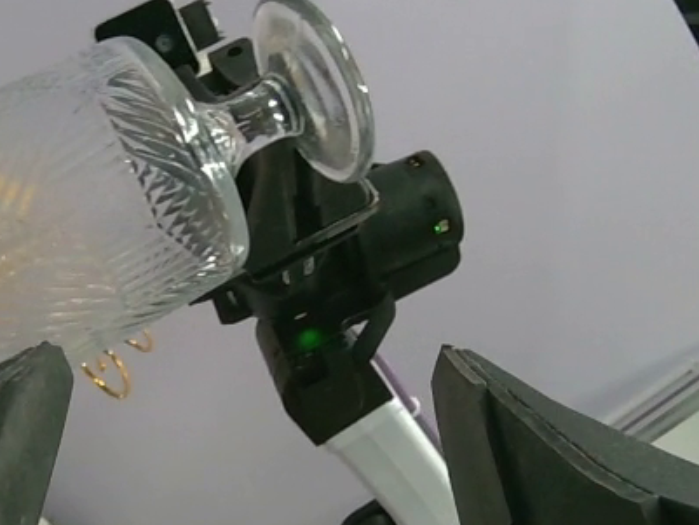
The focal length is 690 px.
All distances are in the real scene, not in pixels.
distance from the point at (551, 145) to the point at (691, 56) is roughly 17.1 centimetres
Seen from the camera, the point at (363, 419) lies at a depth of 42.8 centimetres.
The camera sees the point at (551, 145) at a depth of 79.2 centimetres.
